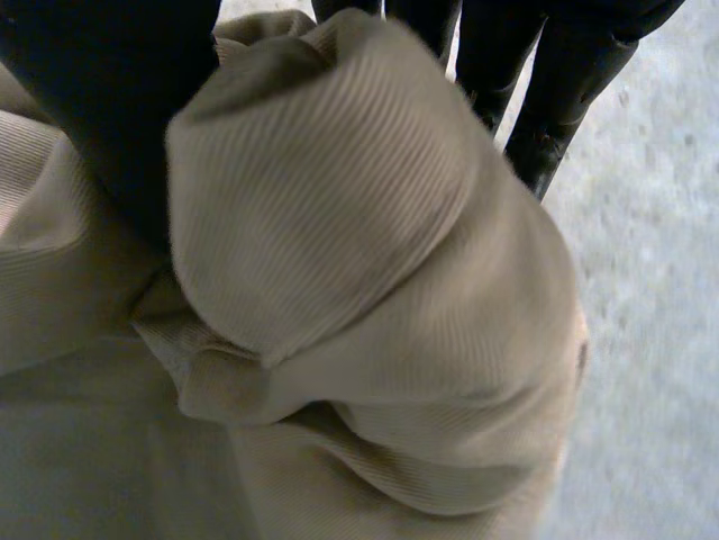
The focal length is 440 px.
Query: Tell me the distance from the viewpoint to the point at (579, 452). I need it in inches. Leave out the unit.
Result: 17.6
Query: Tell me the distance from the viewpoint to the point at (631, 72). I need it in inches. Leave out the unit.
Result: 24.4
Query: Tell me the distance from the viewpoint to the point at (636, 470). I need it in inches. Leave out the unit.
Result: 17.6
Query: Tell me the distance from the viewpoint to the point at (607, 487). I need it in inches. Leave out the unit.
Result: 17.3
